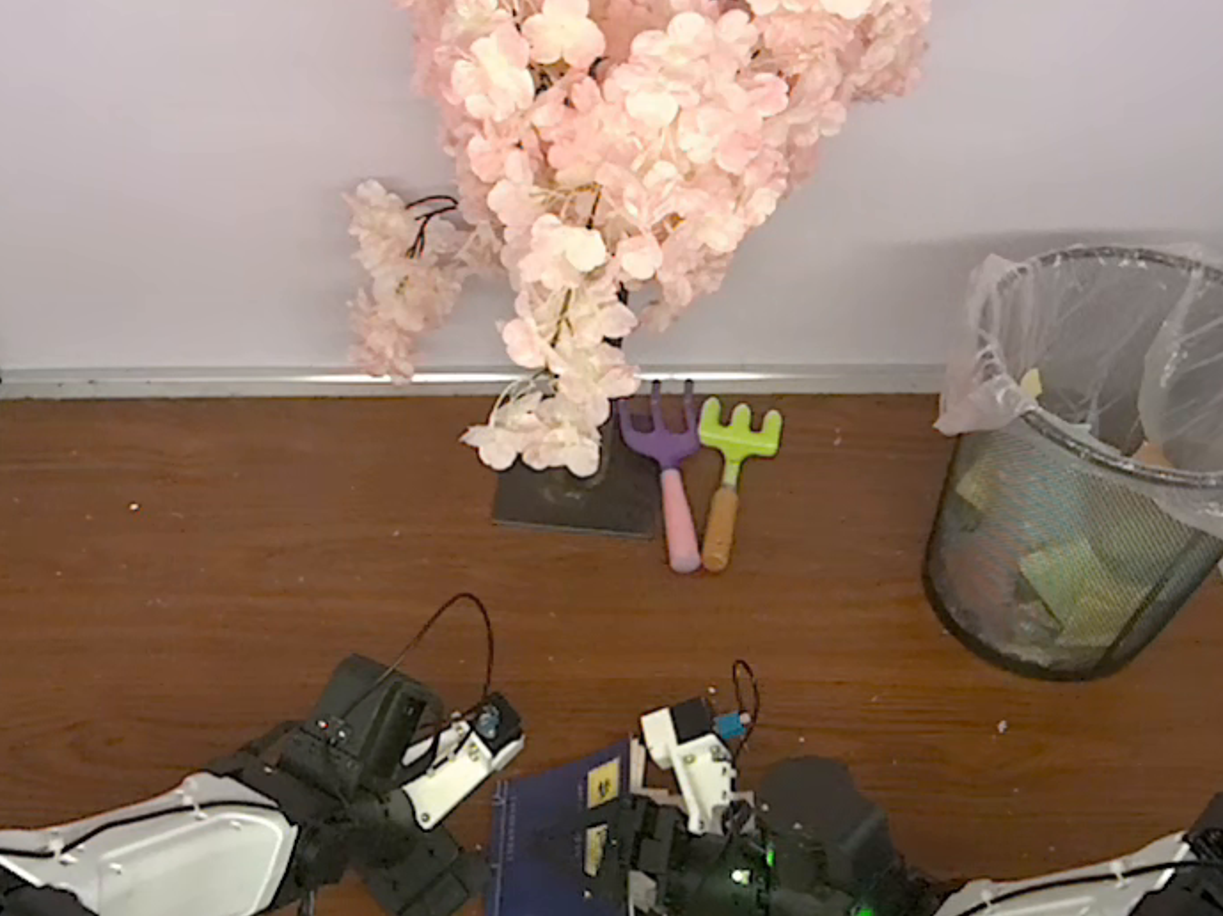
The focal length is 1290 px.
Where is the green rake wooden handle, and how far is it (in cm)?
(735, 437), 118.4 cm
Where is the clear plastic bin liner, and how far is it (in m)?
(1183, 379), 0.957 m
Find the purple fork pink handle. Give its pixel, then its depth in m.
(662, 442), 1.184 m
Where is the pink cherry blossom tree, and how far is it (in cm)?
(602, 54), 67.4 cm
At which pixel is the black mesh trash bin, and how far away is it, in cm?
(1120, 423), 103.3 cm
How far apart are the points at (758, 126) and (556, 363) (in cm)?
17.6
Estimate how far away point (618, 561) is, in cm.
110.2
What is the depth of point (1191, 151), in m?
1.078
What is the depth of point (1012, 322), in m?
0.951
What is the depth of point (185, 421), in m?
1.241
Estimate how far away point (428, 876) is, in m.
0.835
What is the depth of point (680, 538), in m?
1.097
